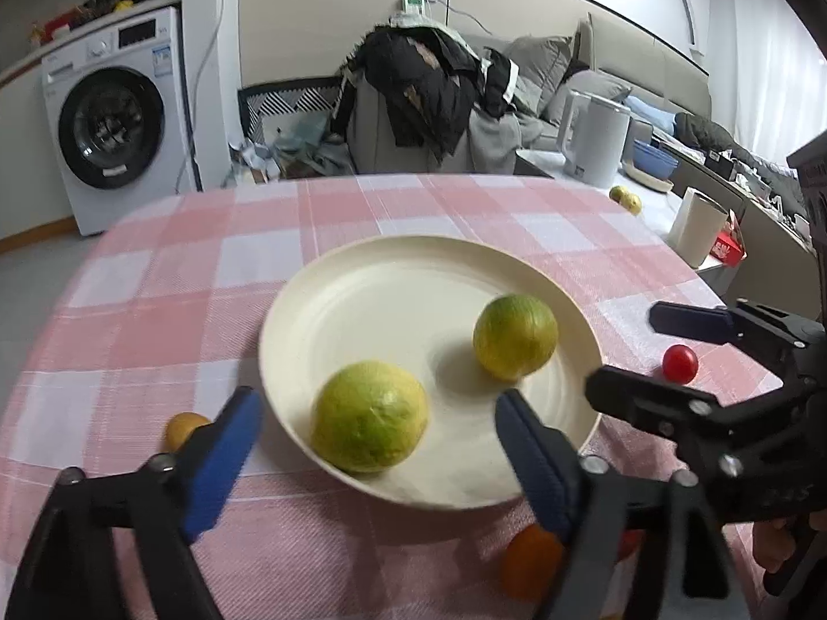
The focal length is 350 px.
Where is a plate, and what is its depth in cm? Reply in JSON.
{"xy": [405, 302], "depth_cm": 23.2}
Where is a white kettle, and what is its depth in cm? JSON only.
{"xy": [599, 124], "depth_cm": 63.3}
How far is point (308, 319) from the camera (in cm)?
20.9
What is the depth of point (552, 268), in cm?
28.3
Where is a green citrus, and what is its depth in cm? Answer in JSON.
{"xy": [370, 418], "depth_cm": 12.3}
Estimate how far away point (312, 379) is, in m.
0.182
